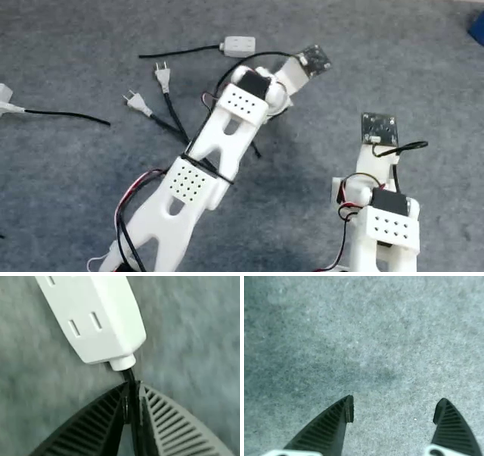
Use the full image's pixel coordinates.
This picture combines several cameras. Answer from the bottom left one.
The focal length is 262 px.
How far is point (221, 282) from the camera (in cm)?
11.9
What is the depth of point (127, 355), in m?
0.122
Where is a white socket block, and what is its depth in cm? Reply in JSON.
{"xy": [89, 294], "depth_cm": 11.4}
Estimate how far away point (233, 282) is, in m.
0.118
